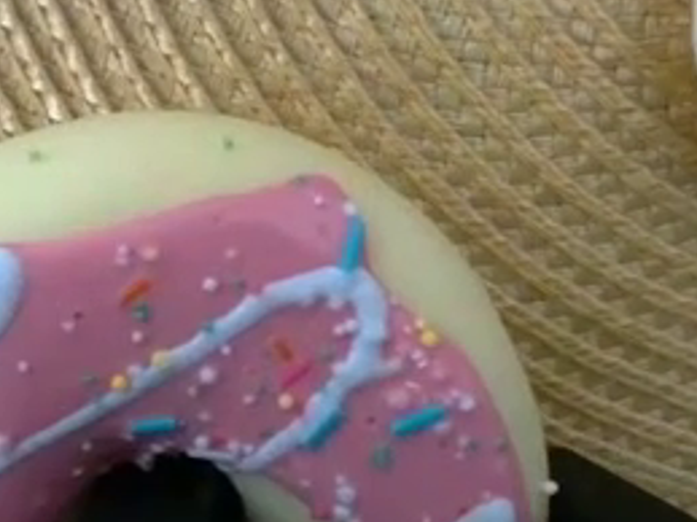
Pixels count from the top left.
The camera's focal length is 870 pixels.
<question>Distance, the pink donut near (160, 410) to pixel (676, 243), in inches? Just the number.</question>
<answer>2.6</answer>
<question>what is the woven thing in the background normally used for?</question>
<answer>protecting a table under dishes</answer>
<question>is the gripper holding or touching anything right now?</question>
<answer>no gripper fingers are visible in the photo, so i can't see it holding or touching anything.</answer>
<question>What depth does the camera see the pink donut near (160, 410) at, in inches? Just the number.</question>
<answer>3.0</answer>
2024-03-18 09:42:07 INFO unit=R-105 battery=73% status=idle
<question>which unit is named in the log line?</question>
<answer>the log line names unit R-105.</answer>
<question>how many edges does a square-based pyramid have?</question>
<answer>eight edges</answer>
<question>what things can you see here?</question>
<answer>there's a donut-shaped item with icing and sprinkles, a woven straw-colored mat, and a dark area at the bottom right.</answer>
